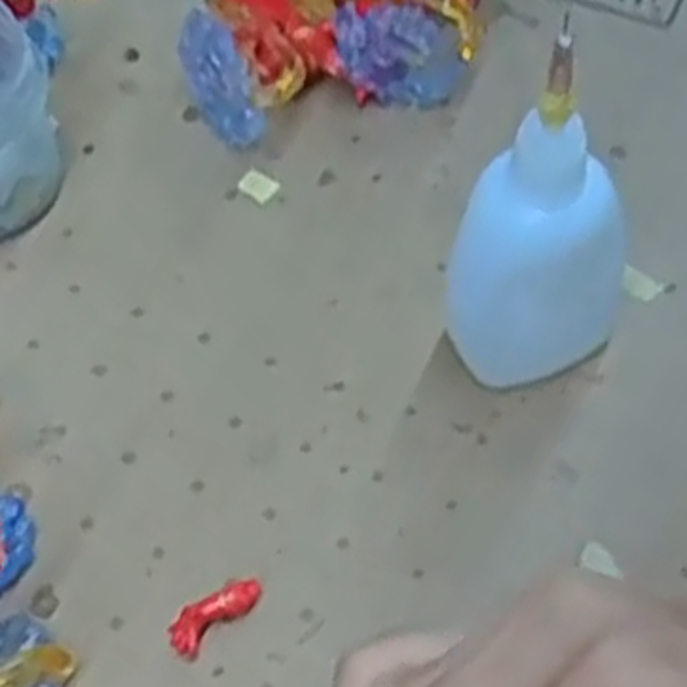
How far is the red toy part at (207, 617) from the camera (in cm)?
31.1
